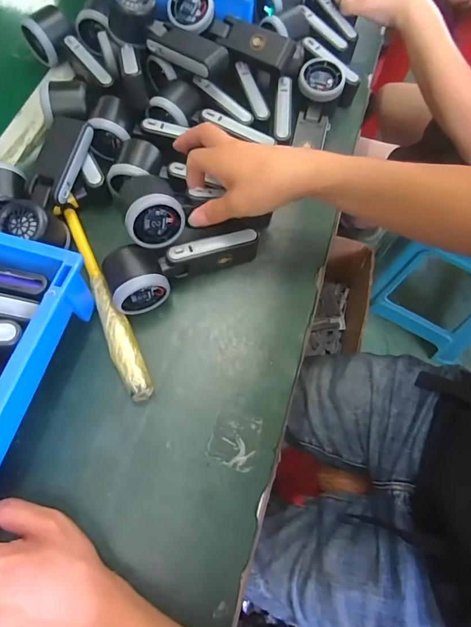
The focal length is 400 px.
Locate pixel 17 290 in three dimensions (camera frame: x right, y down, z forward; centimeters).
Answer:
(-19.5, -2.0, 36.4)

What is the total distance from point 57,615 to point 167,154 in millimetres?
453

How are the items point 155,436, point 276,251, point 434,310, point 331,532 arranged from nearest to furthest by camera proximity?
point 155,436, point 276,251, point 331,532, point 434,310

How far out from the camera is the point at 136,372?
39.4cm

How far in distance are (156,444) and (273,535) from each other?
11.84 inches

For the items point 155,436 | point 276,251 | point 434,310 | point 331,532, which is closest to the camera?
point 155,436

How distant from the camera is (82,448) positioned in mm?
387

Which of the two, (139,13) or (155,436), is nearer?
(155,436)

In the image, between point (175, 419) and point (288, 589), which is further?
point (288, 589)

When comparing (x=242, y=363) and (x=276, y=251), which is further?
(x=276, y=251)

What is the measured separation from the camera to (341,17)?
57.3cm

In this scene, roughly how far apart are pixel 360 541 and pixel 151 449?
0.304 m

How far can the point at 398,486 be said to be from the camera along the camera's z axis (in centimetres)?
49.0

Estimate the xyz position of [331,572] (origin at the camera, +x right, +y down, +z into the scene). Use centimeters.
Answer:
(12.0, 32.4, 49.3)

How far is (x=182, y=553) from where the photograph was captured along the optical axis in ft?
1.165

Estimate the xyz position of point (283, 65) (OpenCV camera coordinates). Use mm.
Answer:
(61, -310, 500)

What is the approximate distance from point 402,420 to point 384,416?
0.024m

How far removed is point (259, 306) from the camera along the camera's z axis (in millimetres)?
441

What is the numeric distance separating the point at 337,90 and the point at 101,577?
0.573 m

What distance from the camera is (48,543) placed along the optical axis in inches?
12.13

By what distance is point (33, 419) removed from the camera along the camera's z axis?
397 mm

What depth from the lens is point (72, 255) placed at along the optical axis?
0.369 meters

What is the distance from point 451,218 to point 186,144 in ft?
0.933
